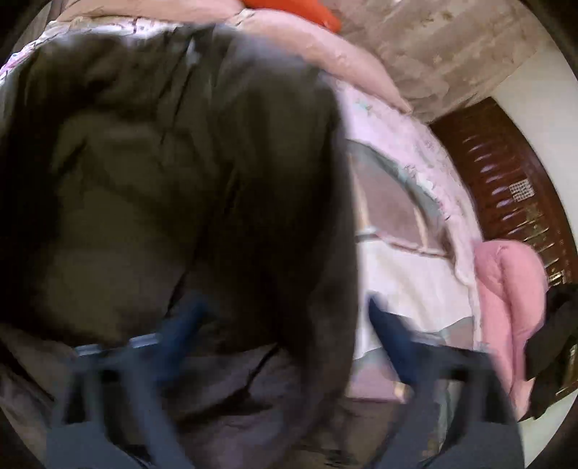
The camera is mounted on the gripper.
Out of pixel x=378, y=126 and pixel x=453, y=116, the one further from the camera is pixel x=453, y=116.
Of pixel x=421, y=273 and pixel x=404, y=138, the more distant from the viewpoint is pixel x=404, y=138.
In this photo, of pixel x=361, y=52 and pixel x=440, y=302, the more distant one is pixel x=361, y=52.
The 3D distance between pixel x=453, y=116 and pixel x=378, y=126 comes to 39.3 inches.
Taking depth into account, pixel x=440, y=302 and pixel x=361, y=52 are 35.4 inches apart.
The camera is separated from pixel x=392, y=195 by 14.6 inches.
